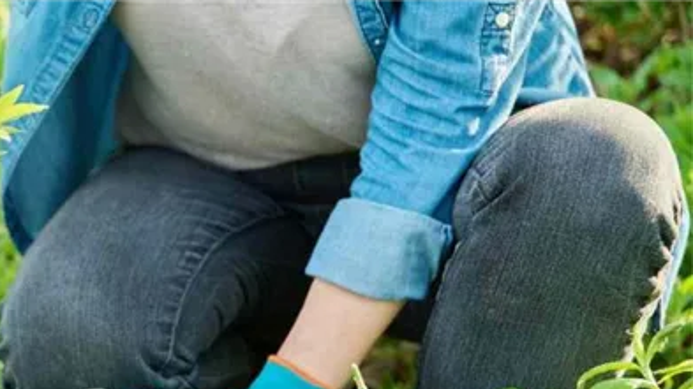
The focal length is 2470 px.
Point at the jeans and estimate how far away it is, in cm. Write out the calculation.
Location: (249, 252)
Opposite edges: (6, 310), (672, 263)
Span in pixels = √((672 − 6)² + (310 − 263)²) = 668 px
Physical span ≈ 48.1 cm
Distance = focal length × physical span / span in pixels = 2470 × 48.1 / 668 = 177.9 cm
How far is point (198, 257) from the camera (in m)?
1.825
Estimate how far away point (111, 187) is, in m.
1.882
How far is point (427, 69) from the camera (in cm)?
164.8
